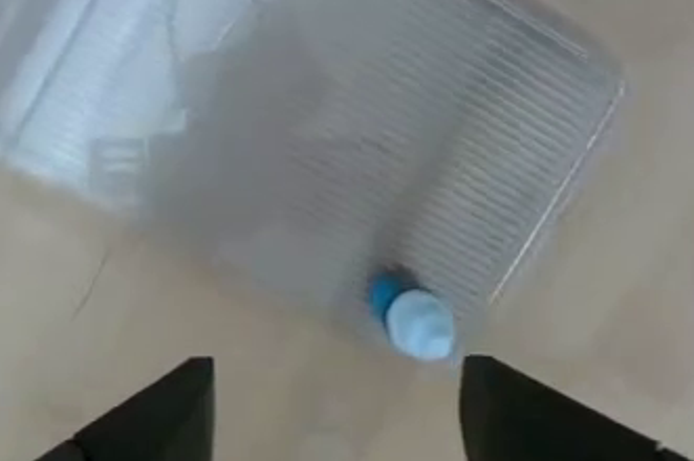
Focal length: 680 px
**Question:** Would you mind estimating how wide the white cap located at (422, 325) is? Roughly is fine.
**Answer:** 2 cm

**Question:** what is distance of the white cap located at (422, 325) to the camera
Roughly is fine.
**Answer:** 21 cm

